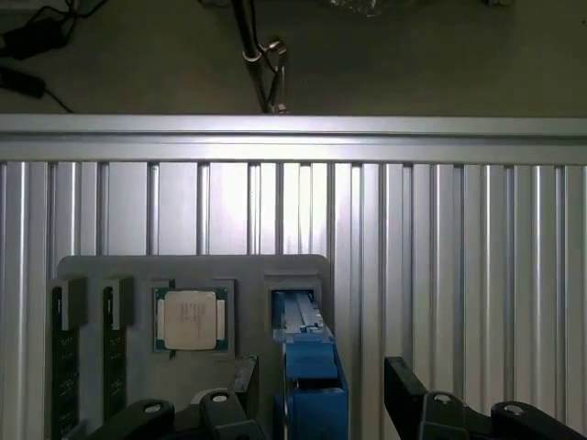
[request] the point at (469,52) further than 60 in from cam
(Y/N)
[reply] N
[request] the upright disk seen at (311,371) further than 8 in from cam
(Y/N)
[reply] N
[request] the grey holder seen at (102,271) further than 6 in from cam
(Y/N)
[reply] Y
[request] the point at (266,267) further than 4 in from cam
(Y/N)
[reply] Y
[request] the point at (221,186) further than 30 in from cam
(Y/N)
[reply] N
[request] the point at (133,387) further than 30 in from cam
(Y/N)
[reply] N
